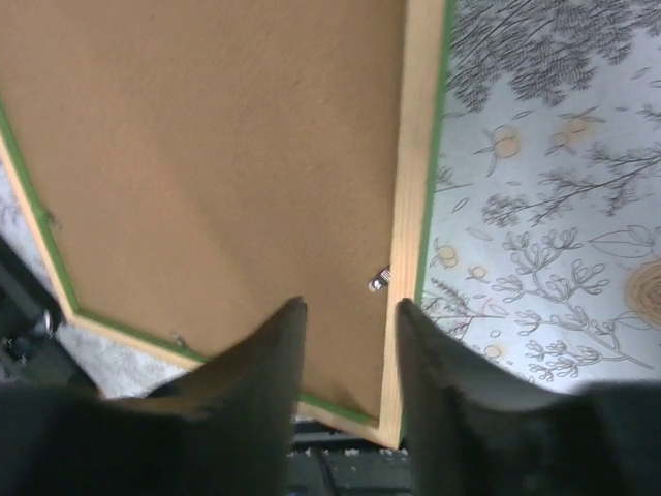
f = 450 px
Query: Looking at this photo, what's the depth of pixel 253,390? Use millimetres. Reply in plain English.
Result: In camera coordinates, pixel 253,390 has a depth of 77 millimetres.
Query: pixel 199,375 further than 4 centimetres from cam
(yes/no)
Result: yes
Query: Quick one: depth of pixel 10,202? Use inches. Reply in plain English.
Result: Pixel 10,202 lies at roughly 16.4 inches from the camera.
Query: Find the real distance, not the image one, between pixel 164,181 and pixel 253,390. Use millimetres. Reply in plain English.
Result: As the crow flies, pixel 164,181 to pixel 253,390 is 250 millimetres.
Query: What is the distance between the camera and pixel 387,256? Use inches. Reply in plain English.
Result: Pixel 387,256 is at a depth of 9.8 inches.
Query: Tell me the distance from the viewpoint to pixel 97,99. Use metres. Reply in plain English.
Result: The camera is separated from pixel 97,99 by 0.290 metres.
